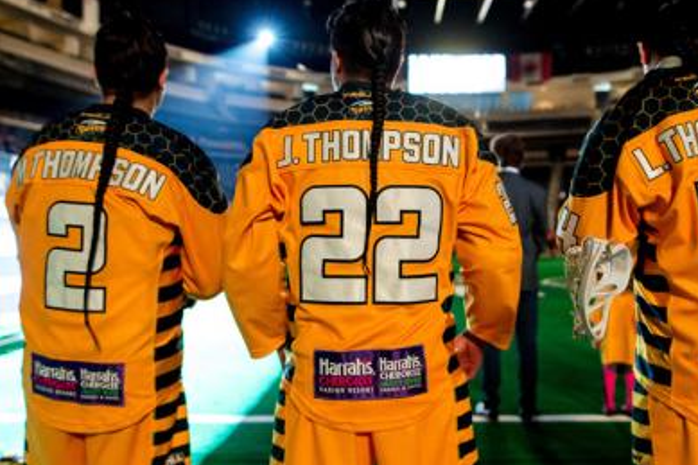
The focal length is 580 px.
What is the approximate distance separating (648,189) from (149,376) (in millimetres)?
1666

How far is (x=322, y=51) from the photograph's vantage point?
28988 mm

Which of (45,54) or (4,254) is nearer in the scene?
(4,254)

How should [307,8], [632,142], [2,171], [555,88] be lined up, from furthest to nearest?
[555,88]
[307,8]
[2,171]
[632,142]

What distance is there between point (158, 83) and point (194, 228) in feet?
1.82

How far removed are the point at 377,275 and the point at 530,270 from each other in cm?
303

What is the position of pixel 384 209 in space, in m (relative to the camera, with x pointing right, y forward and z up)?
(0.11, 1.69, 0.07)

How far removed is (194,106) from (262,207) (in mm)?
25774

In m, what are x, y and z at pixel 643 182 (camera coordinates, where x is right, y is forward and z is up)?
(0.88, 1.67, 0.15)

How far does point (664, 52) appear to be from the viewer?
5.89 feet

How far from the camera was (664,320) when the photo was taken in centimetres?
170

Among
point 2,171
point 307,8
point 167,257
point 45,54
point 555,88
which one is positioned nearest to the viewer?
point 167,257

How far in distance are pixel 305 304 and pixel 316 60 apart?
96.3ft

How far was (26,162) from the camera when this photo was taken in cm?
201

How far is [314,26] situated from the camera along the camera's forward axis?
25549 mm

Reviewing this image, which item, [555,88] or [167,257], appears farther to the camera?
[555,88]

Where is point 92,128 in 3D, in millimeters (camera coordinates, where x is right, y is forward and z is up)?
(-833, 1959, 343)

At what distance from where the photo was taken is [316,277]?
1721mm

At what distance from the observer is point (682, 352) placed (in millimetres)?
1625

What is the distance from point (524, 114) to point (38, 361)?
28.7 m

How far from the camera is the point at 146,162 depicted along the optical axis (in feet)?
6.35

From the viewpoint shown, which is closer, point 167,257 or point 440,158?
point 440,158

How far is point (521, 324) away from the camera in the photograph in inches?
171
